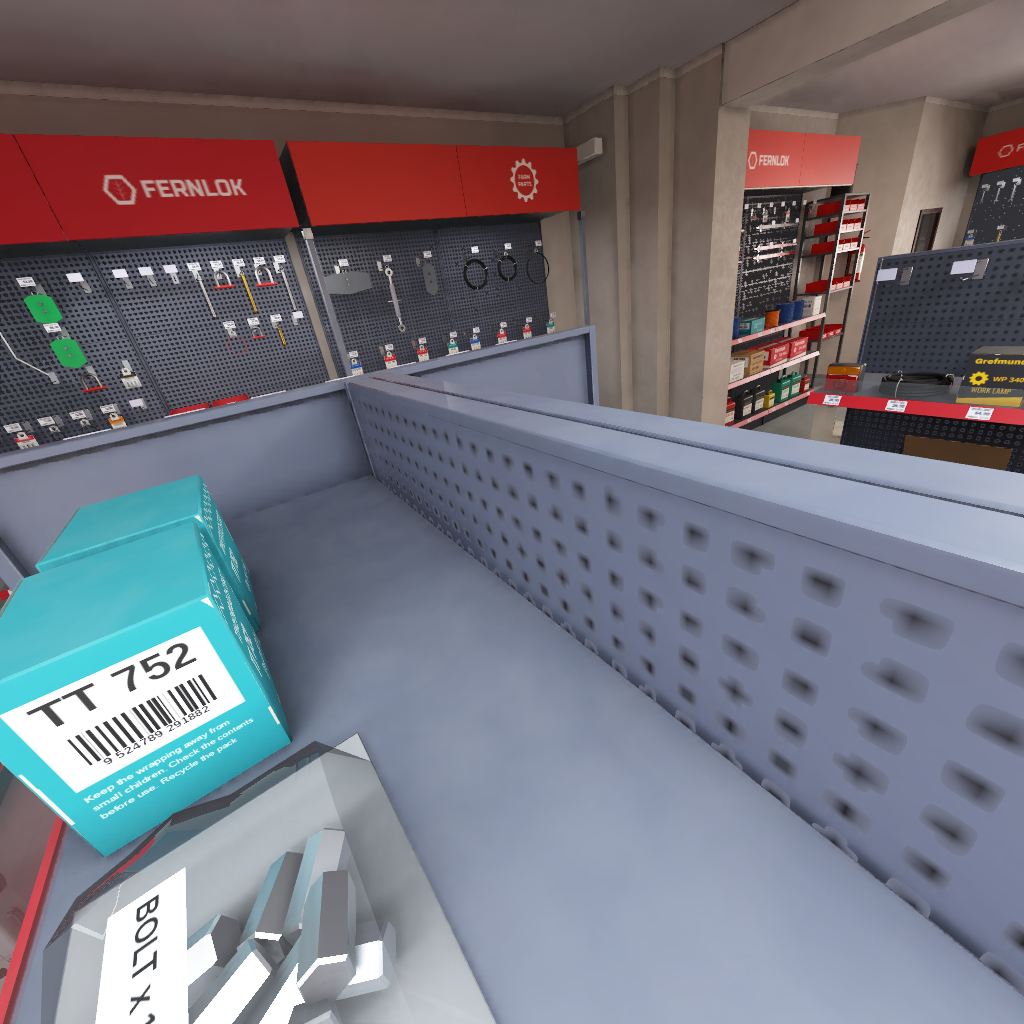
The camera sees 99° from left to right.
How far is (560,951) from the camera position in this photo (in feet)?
0.521

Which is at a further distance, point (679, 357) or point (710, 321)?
point (679, 357)

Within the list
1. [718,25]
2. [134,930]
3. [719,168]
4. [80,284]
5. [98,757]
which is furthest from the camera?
[719,168]

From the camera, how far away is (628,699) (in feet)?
0.817

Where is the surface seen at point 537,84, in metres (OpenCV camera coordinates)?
(0.166, -2.791, 2.814)

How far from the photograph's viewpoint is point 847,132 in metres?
4.565

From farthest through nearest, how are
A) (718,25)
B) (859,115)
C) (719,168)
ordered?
(859,115) > (719,168) > (718,25)

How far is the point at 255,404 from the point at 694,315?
3656 mm

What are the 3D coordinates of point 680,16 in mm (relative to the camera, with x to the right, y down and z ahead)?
(902, -2652, 2307)

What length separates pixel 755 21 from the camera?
2.475 meters

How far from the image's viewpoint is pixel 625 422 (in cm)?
25.4

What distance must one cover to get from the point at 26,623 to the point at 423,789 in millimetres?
207

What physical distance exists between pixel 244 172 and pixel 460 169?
120.4 centimetres

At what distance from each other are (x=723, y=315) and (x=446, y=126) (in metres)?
2.458

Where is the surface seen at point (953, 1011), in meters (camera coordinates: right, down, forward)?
(0.137, 0.155, 0.134)

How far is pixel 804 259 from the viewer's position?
195.65 inches

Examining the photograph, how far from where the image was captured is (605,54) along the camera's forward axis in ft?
8.446

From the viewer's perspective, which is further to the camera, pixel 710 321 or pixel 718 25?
pixel 710 321

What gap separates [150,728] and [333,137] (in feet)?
11.750

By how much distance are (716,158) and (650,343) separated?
123.4 cm

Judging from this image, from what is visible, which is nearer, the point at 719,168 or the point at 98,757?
the point at 98,757

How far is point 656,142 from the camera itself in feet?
9.951

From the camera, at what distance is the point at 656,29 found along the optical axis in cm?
239.5
